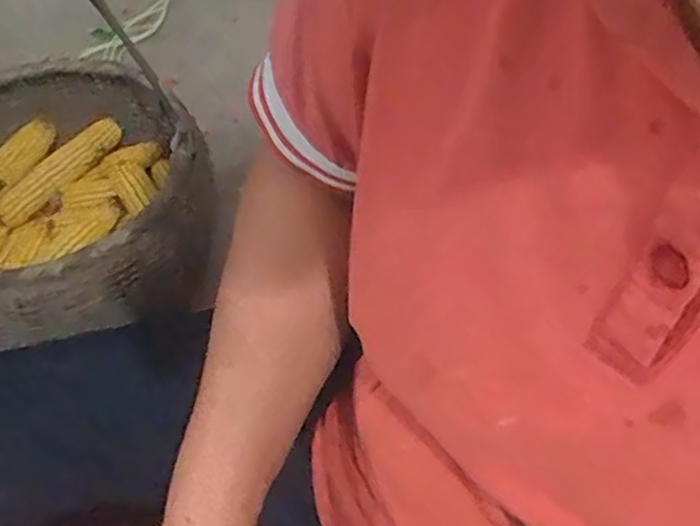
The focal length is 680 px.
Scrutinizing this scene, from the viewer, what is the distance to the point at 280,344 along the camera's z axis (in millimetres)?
362

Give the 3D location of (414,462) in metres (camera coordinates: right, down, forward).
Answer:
(0.032, 0.100, 0.339)

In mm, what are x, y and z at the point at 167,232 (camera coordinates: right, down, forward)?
(-211, -35, 779)

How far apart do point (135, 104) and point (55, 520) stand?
69.5cm

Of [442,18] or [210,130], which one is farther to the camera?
[210,130]

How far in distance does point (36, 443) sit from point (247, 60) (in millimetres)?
1109

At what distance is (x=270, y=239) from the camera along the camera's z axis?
373mm

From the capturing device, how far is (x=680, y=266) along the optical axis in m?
0.178

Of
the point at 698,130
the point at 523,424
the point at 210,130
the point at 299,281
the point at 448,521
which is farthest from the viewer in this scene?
the point at 210,130

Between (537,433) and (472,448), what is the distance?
0.136ft

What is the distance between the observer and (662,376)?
0.201 m

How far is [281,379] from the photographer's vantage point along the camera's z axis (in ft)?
1.182

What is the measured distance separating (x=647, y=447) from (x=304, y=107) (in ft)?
0.700

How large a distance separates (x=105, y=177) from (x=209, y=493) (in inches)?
31.12

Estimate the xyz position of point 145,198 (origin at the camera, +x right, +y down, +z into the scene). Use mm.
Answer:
(-290, -91, 955)

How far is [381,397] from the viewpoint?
1.178 feet

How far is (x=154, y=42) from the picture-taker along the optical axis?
4.674 feet

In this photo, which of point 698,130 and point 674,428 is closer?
point 698,130

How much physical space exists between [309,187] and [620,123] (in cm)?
21.5

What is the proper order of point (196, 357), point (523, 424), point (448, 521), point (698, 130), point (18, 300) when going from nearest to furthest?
point (698, 130)
point (523, 424)
point (448, 521)
point (196, 357)
point (18, 300)

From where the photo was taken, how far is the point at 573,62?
0.601ft

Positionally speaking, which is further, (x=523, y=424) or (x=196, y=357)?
(x=196, y=357)

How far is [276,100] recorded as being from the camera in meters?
0.355
